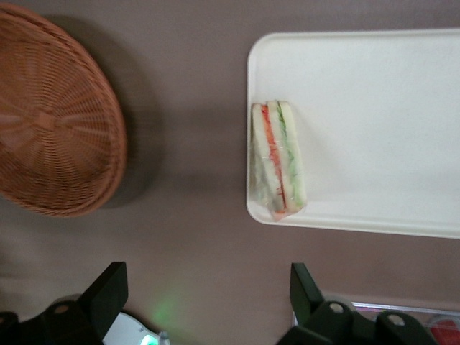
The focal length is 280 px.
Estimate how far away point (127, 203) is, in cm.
47.9
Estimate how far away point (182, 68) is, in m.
0.372
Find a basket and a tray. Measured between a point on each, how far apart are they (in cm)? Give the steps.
Basket: pixel (62, 132), depth ≈ 42.3 cm
Tray: pixel (372, 97), depth ≈ 34.7 cm
Gap across the image ≈ 43.5 cm
Depth gap = 42.3 - 34.7 = 7.6 cm
Straight-line distance = sqrt(gap across the image^2 + depth gap^2) = sqrt(43.5^2 + 7.6^2) = 44.2 cm
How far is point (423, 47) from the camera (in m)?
0.318
